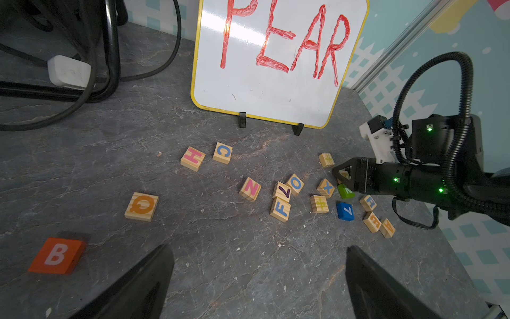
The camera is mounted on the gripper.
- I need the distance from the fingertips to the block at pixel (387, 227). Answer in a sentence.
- The block at pixel (387, 227) is located 0.439 m from the end effector's fingertips.
